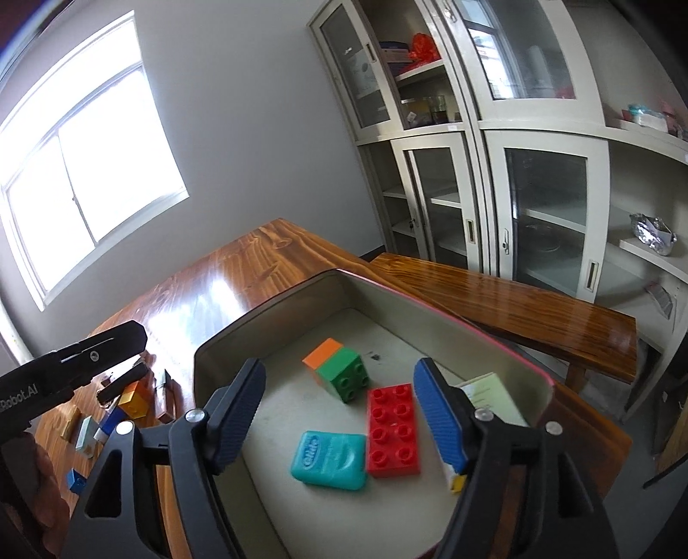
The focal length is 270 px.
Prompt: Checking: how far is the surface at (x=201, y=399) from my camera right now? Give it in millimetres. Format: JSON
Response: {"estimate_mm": 184}

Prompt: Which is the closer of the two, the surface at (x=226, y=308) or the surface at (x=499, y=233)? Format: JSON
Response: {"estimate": "surface at (x=226, y=308)"}

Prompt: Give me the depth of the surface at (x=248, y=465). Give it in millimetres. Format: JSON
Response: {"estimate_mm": 174}

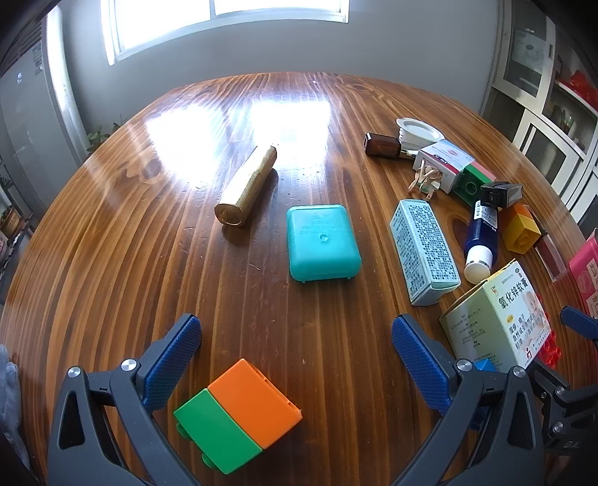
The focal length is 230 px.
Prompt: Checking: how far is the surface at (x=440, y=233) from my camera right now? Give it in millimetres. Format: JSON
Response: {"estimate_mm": 122}

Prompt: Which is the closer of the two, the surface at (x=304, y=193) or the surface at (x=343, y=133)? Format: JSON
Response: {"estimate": "surface at (x=304, y=193)"}

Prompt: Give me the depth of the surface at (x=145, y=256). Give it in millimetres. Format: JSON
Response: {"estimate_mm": 142}

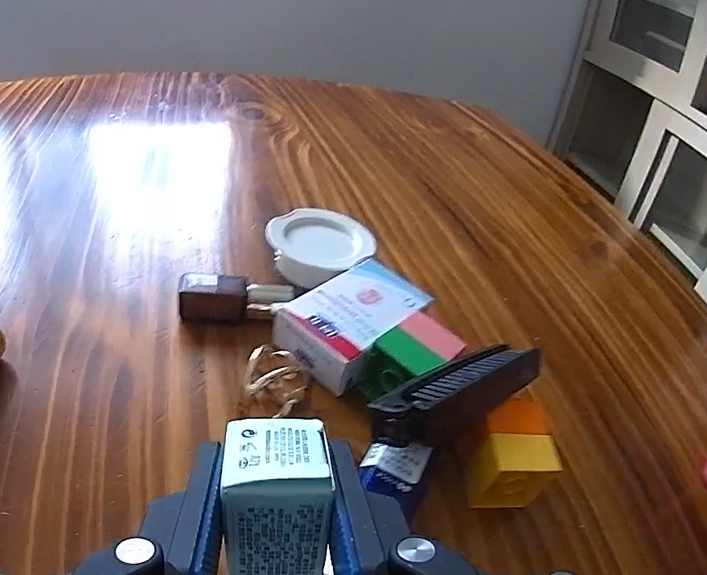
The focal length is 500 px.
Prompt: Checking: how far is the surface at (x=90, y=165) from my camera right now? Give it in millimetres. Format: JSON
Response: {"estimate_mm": 370}

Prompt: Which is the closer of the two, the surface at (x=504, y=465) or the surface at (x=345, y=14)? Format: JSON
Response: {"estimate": "surface at (x=504, y=465)"}

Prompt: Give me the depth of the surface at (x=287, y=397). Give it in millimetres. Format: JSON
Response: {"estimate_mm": 215}

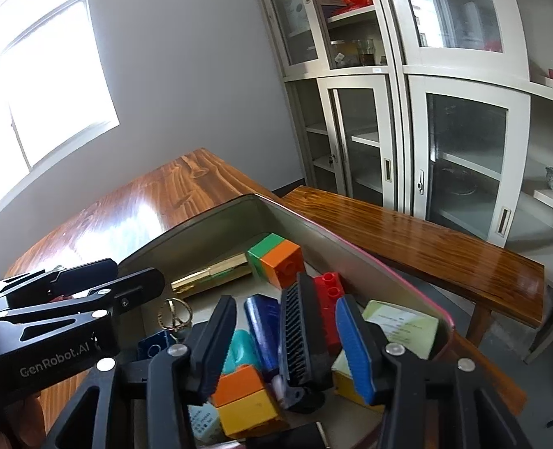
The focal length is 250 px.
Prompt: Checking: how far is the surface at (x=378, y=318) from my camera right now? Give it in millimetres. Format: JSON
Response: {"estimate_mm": 125}

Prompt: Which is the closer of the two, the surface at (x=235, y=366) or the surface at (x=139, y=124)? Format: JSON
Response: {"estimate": "surface at (x=235, y=366)"}

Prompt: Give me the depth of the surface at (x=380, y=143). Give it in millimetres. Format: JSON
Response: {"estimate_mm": 952}

